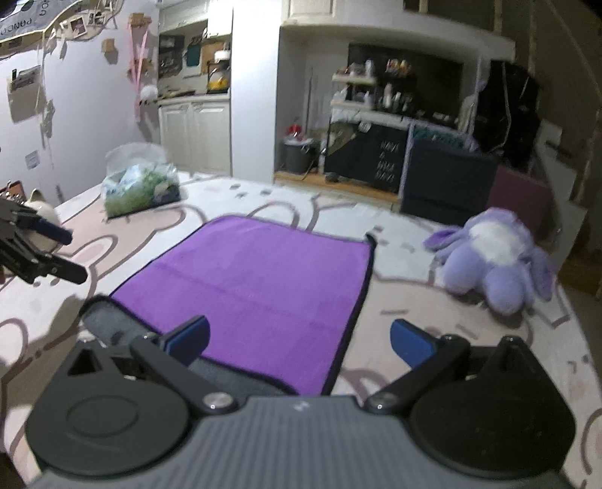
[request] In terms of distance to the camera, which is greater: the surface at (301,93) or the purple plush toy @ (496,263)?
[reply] The surface at (301,93).
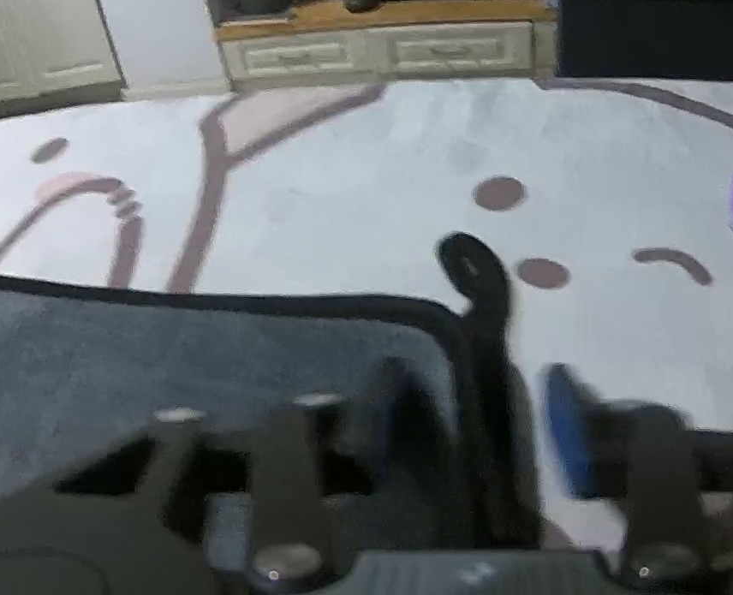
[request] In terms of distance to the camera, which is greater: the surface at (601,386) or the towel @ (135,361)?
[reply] The towel @ (135,361).
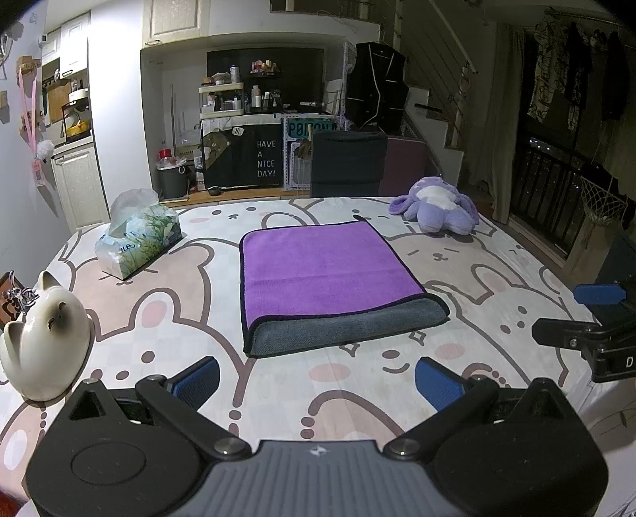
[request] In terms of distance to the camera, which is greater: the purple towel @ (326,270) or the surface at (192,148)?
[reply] The surface at (192,148).
